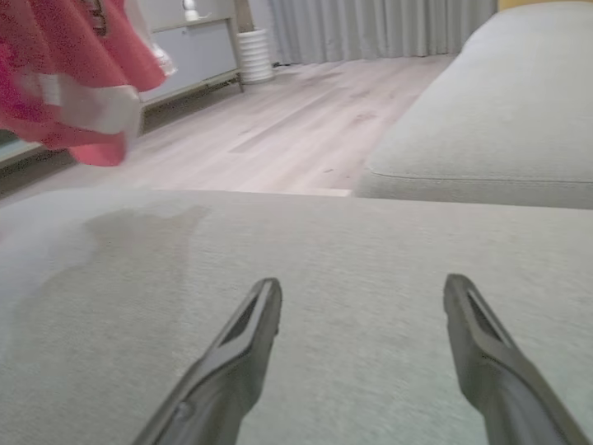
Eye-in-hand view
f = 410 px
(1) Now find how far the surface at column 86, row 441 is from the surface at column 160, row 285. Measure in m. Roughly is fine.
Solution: 0.11 meters
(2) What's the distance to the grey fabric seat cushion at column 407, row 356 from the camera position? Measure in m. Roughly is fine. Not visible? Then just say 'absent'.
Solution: 0.18 meters
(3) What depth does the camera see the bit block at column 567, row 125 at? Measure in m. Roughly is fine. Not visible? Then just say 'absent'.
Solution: absent
